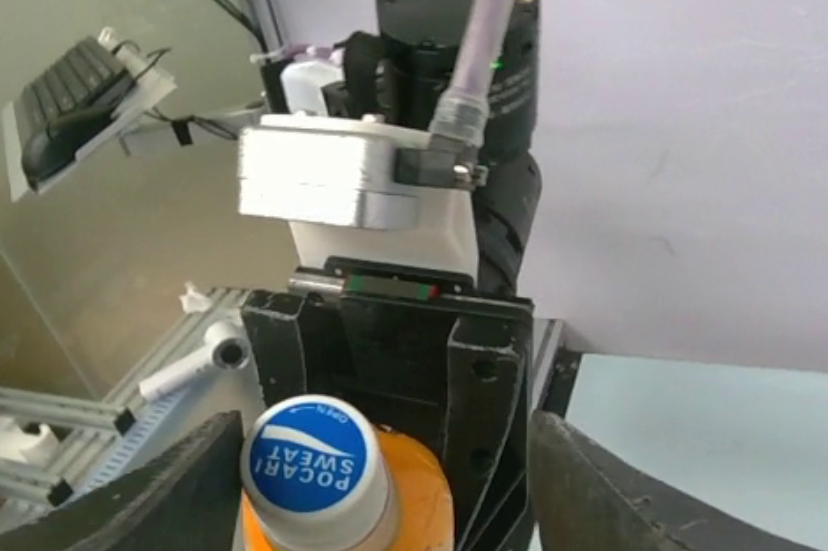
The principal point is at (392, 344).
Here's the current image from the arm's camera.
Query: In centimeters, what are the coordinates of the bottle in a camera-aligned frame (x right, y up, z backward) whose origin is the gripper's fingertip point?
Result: [-0.8, -1.6, 0.5]
